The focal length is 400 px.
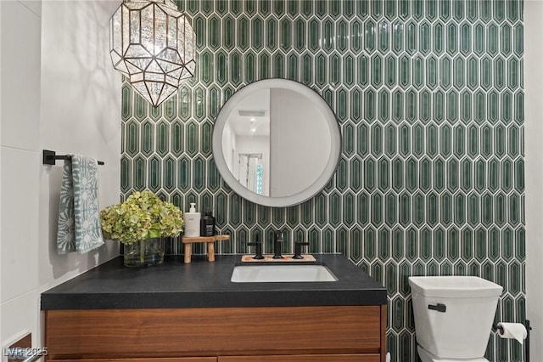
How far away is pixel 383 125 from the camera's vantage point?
218cm

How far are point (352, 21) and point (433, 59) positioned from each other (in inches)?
19.4

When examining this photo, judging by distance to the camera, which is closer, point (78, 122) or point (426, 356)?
point (78, 122)

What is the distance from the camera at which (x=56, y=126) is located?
1.44 meters

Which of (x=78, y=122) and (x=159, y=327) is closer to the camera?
(x=159, y=327)

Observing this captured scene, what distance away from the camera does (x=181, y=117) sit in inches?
84.7

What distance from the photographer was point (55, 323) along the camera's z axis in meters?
1.32

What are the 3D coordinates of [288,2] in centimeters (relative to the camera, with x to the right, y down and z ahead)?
(9, -99, 219)

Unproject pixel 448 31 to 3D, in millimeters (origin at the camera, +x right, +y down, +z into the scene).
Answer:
(988, -836, 2215)

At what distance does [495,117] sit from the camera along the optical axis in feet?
7.21

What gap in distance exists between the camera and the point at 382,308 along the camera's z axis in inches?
55.0

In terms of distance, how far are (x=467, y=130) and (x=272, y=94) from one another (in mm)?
1096

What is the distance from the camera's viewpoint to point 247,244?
208 centimetres

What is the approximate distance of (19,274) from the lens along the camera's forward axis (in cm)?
108

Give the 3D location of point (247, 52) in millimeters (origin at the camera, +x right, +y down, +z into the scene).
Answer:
(-132, -704, 2174)

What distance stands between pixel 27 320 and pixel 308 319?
0.87m

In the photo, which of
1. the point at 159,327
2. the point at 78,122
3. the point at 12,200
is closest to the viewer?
the point at 12,200

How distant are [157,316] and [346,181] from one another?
124cm

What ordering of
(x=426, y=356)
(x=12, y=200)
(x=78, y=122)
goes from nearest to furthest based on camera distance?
(x=12, y=200) < (x=78, y=122) < (x=426, y=356)

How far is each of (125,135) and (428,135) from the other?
1651 mm

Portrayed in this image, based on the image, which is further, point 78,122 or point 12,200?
point 78,122

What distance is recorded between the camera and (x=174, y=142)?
215cm

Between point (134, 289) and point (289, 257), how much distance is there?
3.00 ft
